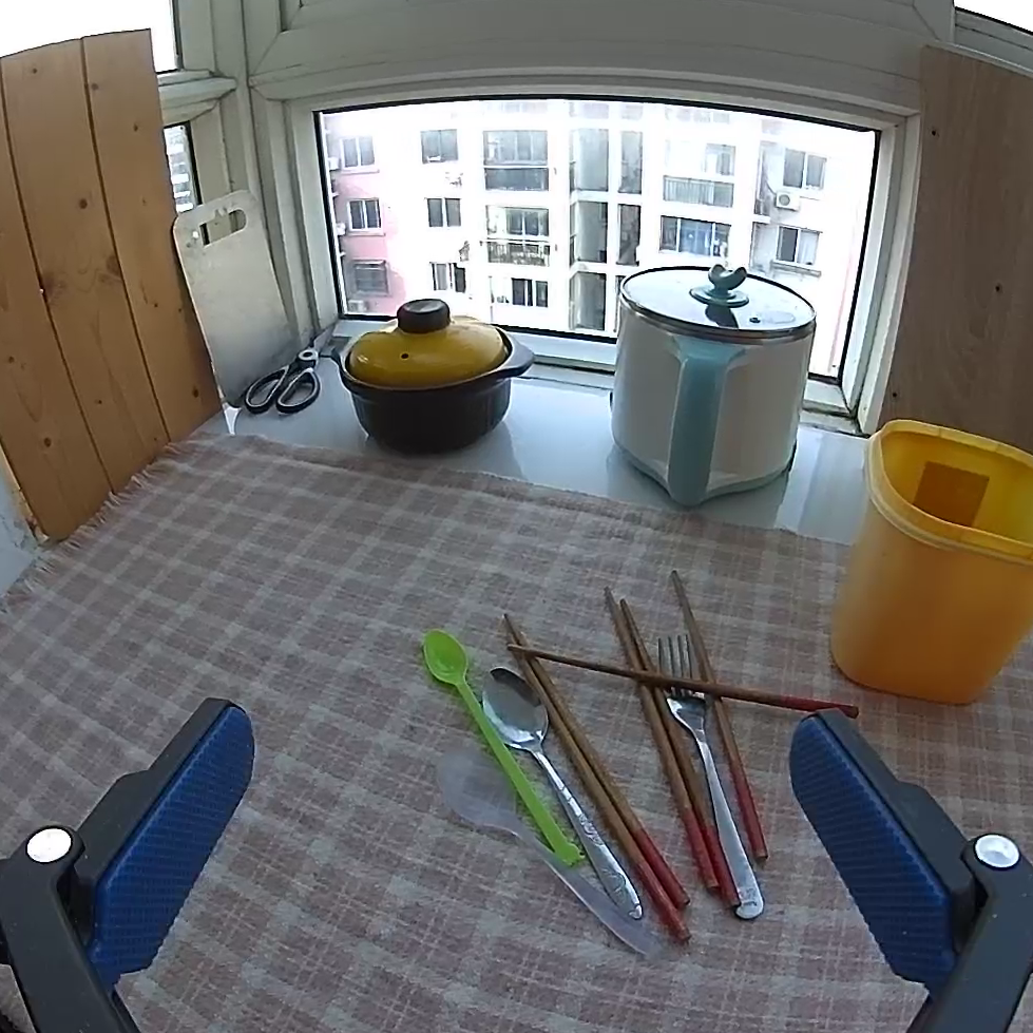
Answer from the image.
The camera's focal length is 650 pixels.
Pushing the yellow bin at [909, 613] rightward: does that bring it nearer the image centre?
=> no
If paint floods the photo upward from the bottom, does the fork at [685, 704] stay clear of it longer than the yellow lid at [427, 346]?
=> no
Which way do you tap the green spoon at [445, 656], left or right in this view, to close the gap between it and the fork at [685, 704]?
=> right
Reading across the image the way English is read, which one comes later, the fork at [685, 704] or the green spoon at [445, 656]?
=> the fork
